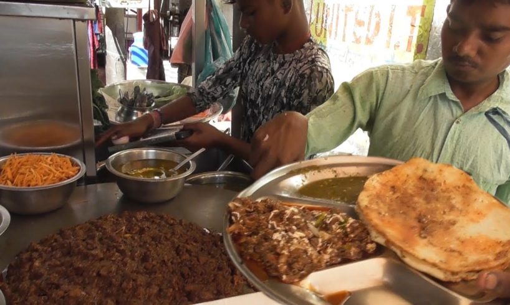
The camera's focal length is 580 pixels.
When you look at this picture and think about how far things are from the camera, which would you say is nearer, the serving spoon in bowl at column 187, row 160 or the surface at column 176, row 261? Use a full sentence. The serving spoon in bowl at column 187, row 160 and the surface at column 176, row 261 differ in depth, and the closer of them is the surface at column 176, row 261.
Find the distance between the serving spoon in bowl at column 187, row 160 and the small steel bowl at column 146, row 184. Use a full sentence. distance from the serving spoon in bowl at column 187, row 160 to the small steel bowl at column 146, row 184 is roughly 121 mm
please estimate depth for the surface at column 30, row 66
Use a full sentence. In camera coordinates, the surface at column 30, row 66 has a depth of 1176 mm.
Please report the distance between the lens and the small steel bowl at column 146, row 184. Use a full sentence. The small steel bowl at column 146, row 184 sits 1161 mm from the camera.
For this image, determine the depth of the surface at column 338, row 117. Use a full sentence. The depth at the surface at column 338, row 117 is 1071 mm.
